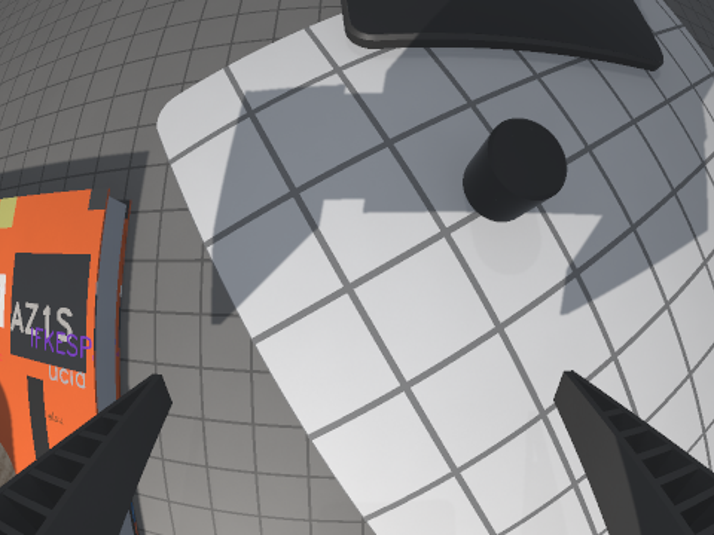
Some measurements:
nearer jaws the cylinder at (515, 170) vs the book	The cylinder
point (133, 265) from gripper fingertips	91 mm
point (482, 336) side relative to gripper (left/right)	Right
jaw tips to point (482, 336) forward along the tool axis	27 mm
